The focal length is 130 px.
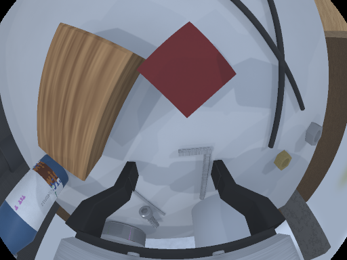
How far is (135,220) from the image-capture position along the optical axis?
15.3 cm

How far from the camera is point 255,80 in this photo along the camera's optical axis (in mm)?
74

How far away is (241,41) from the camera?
0.062 metres

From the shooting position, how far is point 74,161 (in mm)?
60

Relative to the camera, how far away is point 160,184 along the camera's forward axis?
0.373 feet

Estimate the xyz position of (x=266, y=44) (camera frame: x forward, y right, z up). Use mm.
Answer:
(61, 70, 64)

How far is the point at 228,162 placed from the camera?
0.342 ft

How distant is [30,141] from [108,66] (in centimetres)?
19.0

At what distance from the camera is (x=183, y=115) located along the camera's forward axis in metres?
0.085

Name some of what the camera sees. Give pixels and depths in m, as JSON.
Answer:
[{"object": "hex key", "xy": [205, 166], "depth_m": 0.099}, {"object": "nut", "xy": [281, 158], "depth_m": 0.096}, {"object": "block", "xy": [82, 96], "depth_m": 0.044}, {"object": "mug", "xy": [217, 222], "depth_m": 0.093}, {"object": "bolt", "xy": [147, 214], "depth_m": 0.119}, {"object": "cube", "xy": [187, 69], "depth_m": 0.046}]

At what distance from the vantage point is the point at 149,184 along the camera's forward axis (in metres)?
0.114

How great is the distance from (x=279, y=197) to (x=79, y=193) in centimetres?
32.8

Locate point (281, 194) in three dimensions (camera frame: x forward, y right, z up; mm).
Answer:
(146, 193, -115)
